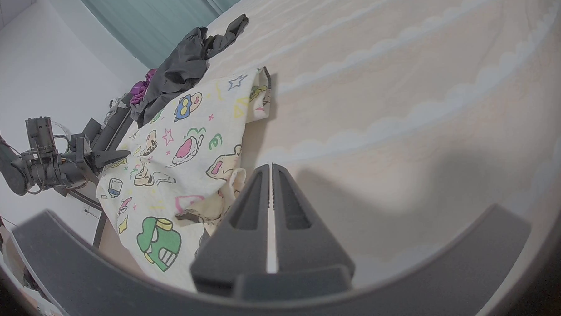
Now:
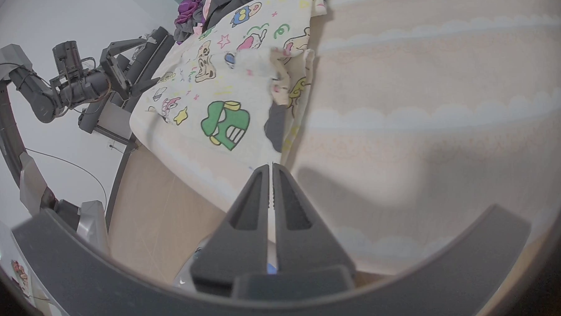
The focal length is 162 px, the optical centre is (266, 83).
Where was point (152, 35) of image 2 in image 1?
[122, 100]
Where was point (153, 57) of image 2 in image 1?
[123, 122]
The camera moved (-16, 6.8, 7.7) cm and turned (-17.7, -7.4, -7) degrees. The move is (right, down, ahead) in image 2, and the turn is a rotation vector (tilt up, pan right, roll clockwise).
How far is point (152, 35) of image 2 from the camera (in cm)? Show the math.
In image 1: (122, 100)
Lens distortion: too large to triangulate
Estimated depth ≈ 186.2 cm
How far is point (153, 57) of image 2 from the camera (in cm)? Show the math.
In image 1: (123, 122)
Lens distortion: too large to triangulate
Estimated depth ≈ 183.9 cm
